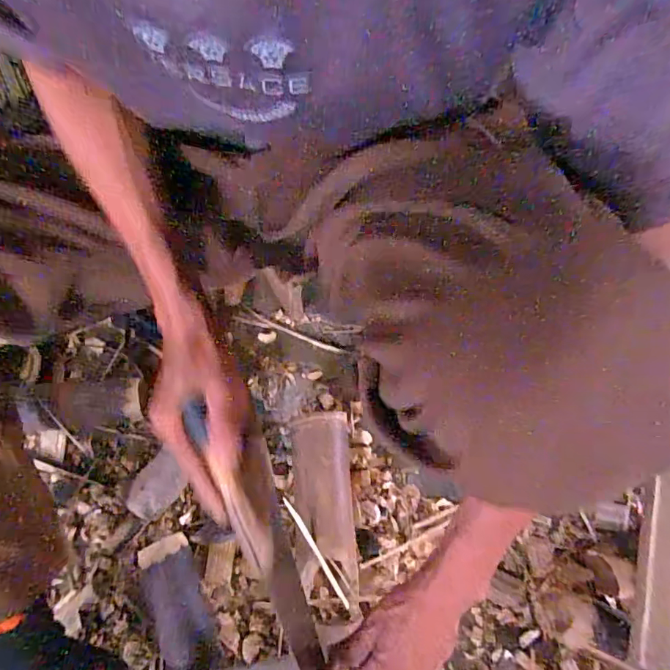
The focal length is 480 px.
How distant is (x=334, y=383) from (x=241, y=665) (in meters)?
0.34

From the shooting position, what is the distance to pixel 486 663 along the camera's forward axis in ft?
1.68

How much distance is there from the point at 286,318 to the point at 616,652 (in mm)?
517

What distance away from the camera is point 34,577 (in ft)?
1.60

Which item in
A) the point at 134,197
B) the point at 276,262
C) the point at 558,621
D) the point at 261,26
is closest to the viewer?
the point at 261,26

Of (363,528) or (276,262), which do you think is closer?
(276,262)

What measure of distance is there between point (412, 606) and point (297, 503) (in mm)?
204

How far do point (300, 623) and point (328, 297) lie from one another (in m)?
0.40

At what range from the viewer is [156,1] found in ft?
0.78

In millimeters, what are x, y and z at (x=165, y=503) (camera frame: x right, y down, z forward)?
(-190, 188, 506)

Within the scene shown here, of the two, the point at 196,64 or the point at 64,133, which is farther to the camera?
the point at 64,133

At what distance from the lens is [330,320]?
2.131ft

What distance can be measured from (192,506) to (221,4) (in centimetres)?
48.7

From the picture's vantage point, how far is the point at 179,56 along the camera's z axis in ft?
0.84

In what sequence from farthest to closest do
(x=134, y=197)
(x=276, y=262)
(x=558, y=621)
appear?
1. (x=558, y=621)
2. (x=276, y=262)
3. (x=134, y=197)

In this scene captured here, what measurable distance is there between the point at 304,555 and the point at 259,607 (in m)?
0.07

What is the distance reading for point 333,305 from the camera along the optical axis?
649 millimetres

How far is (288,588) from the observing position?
1.702 feet

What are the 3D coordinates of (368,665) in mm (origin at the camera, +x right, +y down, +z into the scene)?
(27, 274, 376)

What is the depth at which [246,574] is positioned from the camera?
524 mm

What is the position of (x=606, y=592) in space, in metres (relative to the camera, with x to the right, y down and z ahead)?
(0.288, 0.278, 0.514)

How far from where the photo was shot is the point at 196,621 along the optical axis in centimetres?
49.6

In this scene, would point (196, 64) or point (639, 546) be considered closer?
point (196, 64)
